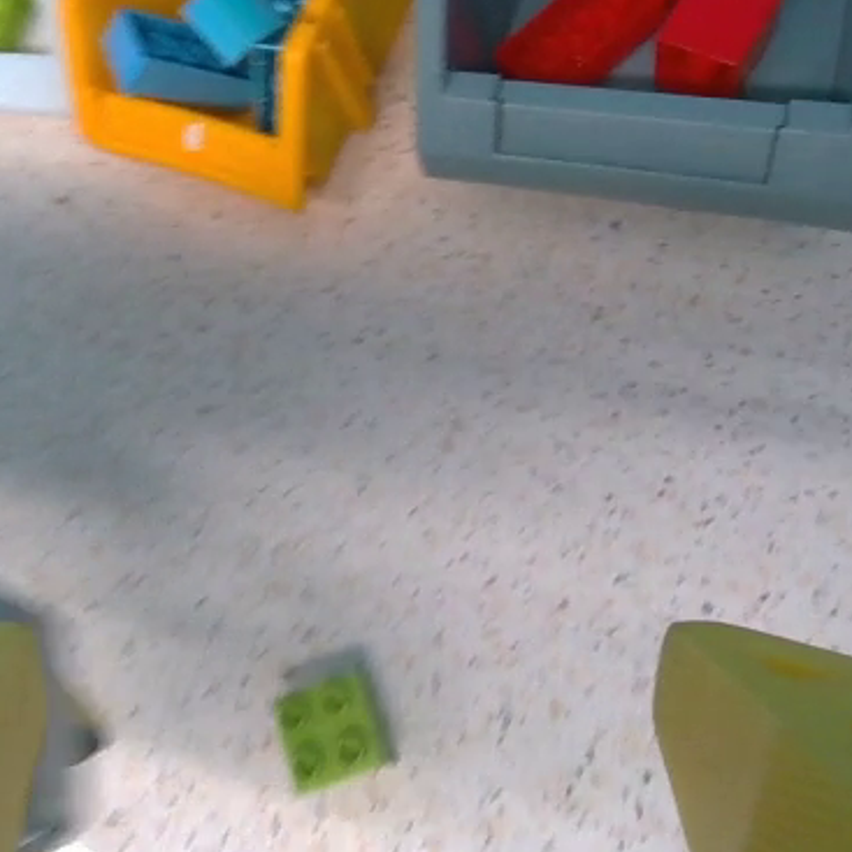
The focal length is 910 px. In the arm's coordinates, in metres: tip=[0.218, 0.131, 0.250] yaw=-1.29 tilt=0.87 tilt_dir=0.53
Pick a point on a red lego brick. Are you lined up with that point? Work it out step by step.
Red lego brick: at (713, 35)
Spot straight below the gripper: (548, 680)
Error right in the image ≈ 0.082 m
Error up in the image ≈ 0.218 m
Image right, in the arm's axes = (cos(yaw), sin(yaw)) = (cos(-1.29), sin(-1.29)) = (0.277, -0.961)
Image up, in the arm's axes = (-sin(yaw), cos(yaw)) = (0.961, 0.277)
Move = error right × image right + error up × image up = 0.082 × (0.277, -0.961) + 0.218 × (0.961, 0.277) = (0.232, -0.018) m
Goal = tip + move = (0.218, 0.131) + (0.232, -0.018) = (0.450, 0.113) m
Length of the move = √(0.232² + (-0.018)²) = 0.233 m
Lined up (within 0.02 m)? 0.233 ≥ 0.02, so no
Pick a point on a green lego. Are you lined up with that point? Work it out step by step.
Green lego: at (333, 732)
Spot straight below the gripper: (548, 680)
Error right in the image ≈ -0.070 m
Error up in the image ≈ -0.016 m
Image right, in the arm's axes = (cos(yaw), sin(yaw)) = (cos(-1.29), sin(-1.29)) = (0.277, -0.961)
Image up, in the arm's axes = (-sin(yaw), cos(yaw)) = (0.961, 0.277)
Move = error right × image right + error up × image up = -0.070 × (0.277, -0.961) + (-0.016) × (0.961, 0.277) = (-0.035, 0.063) m
Goal = tip + move = (0.218, 0.131) + (-0.035, 0.063) = (0.183, 0.194) m
Length of the move = √((-0.035)² + 0.063²) = 0.072 m
Lined up (within 0.02 m)? 0.072 ≥ 0.02, so no
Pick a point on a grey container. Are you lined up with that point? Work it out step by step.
Grey container: at (790, 152)
Spot straight below the gripper: (548, 680)
Error right in the image ≈ 0.095 m
Error up in the image ≈ 0.155 m
Image right, in the arm's axes = (cos(yaw), sin(yaw)) = (cos(-1.29), sin(-1.29)) = (0.277, -0.961)
Image up, in the arm's axes = (-sin(yaw), cos(yaw)) = (0.961, 0.277)
Move = error right × image right + error up × image up = 0.095 × (0.277, -0.961) + 0.155 × (0.961, 0.277) = (0.175, -0.048) m
Goal = tip + move = (0.218, 0.131) + (0.175, -0.048) = (0.393, 0.083) m
Length of the move = √(0.175² + (-0.048)²) = 0.181 m
Lined up (within 0.02 m)? 0.181 ≥ 0.02, so no
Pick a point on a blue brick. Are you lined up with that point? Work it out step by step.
Blue brick: at (156, 54)
Spot straight below the gripper: (548, 680)
Error right in the image ≈ -0.136 m
Error up in the image ≈ 0.247 m
Image right, in the arm's axes = (cos(yaw), sin(yaw)) = (cos(-1.29), sin(-1.29)) = (0.277, -0.961)
Image up, in the arm's axes = (-sin(yaw), cos(yaw)) = (0.961, 0.277)
Move = error right × image right + error up × image up = -0.136 × (0.277, -0.961) + 0.247 × (0.961, 0.277) = (0.200, 0.199) m
Goal = tip + move = (0.218, 0.131) + (0.200, 0.199) = (0.418, 0.330) m
Length of the move = √(0.200² + 0.199²) = 0.282 m
Lined up (within 0.02 m)? 0.282 ≥ 0.02, so no
